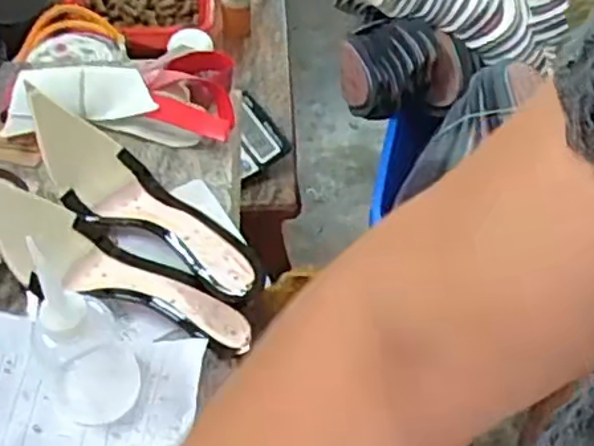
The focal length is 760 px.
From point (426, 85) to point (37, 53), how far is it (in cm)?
48.5

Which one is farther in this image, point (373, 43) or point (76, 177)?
point (373, 43)

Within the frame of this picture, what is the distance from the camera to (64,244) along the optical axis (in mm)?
603

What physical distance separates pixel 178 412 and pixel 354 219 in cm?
110.0

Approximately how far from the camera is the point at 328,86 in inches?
72.19

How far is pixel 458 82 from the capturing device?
2.922 feet

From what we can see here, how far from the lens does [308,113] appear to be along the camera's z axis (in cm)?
177.3

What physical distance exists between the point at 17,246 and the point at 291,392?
35.9 cm

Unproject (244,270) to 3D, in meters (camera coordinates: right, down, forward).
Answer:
(-0.043, 0.038, 0.618)

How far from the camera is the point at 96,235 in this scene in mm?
629

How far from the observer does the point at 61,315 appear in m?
0.474

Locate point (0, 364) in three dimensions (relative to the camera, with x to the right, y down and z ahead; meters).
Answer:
(-0.222, 0.106, 0.572)

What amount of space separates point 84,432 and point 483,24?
64.8cm

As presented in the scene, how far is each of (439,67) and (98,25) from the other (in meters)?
0.440

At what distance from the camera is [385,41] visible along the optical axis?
0.936 metres

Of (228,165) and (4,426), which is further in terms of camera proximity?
(228,165)

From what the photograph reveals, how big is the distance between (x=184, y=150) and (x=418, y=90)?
0.337 m

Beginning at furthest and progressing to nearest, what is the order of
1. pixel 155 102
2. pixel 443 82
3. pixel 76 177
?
1. pixel 443 82
2. pixel 155 102
3. pixel 76 177

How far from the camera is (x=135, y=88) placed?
28.21 inches

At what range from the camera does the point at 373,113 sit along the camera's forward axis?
0.955 meters

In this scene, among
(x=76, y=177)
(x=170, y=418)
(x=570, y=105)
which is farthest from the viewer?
(x=76, y=177)

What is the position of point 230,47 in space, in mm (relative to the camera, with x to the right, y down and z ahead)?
(-107, -281, 1214)

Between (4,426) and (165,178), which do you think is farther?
(165,178)
